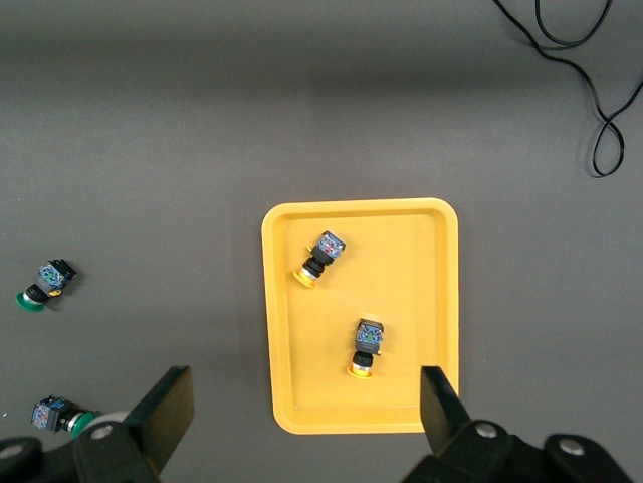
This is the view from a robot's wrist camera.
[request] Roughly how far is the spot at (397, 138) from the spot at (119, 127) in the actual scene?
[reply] 39.7 cm.
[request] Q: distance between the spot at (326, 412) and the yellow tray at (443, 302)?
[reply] 23.8 cm.
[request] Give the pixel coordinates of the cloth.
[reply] I can't see the cloth here.
